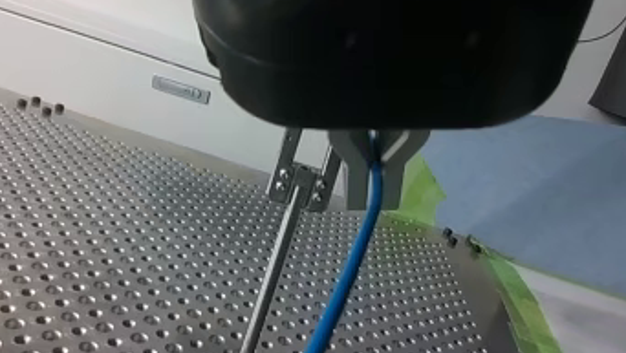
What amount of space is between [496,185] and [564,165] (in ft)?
0.50

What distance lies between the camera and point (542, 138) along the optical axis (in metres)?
1.07

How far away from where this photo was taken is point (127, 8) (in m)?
1.35

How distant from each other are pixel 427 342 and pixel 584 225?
1.957ft

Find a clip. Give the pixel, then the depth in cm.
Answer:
[299, 187], 28.1 cm

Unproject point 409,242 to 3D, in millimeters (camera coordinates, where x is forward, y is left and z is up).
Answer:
(613, -106, -73)

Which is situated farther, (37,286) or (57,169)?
(57,169)

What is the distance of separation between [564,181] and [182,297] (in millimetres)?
803

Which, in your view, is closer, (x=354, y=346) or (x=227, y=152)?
(x=354, y=346)

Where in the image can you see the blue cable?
(346, 271)

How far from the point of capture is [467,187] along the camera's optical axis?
0.95 m

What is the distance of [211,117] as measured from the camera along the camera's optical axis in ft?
3.75

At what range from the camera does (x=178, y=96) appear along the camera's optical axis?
1.14 meters

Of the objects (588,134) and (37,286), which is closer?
(37,286)

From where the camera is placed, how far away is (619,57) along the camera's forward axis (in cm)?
120.0

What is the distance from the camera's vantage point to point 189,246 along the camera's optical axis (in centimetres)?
44.3

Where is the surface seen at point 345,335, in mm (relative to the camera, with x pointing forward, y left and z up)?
(381, -22, -109)

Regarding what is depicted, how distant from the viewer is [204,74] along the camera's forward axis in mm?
1122

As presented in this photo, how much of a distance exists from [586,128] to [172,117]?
83.2 centimetres
